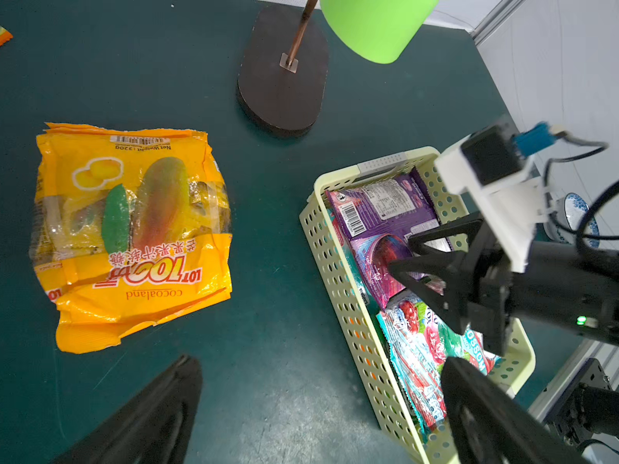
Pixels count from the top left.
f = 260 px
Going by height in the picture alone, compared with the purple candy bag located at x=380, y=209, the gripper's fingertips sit lower.
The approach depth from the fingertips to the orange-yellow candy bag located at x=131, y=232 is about 5.3 inches.
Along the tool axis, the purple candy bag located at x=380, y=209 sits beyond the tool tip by 8.6 inches.
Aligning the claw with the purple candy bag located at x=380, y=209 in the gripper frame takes 2.7 inches to the right and 1.4 inches down.
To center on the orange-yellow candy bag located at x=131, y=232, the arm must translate left.
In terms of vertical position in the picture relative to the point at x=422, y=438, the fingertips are further up.
